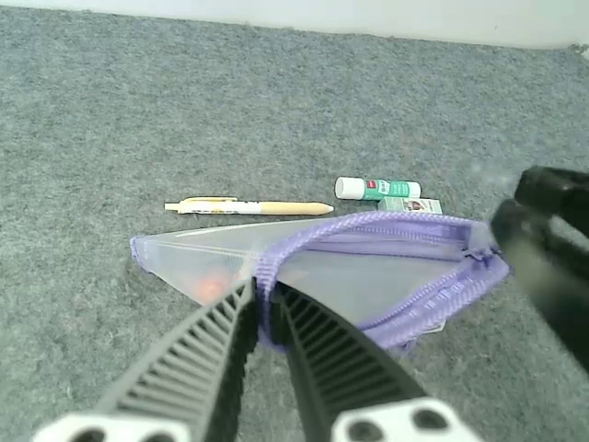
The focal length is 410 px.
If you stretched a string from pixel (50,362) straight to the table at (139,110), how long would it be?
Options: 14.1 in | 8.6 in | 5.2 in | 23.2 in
8.6 in
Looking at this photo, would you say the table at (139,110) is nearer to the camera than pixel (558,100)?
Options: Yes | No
Yes
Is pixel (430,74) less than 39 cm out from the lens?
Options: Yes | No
No
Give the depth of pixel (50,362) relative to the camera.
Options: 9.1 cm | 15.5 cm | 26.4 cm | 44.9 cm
26.4 cm
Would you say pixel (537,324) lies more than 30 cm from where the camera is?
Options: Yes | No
Yes
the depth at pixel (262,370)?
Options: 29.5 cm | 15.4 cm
29.5 cm
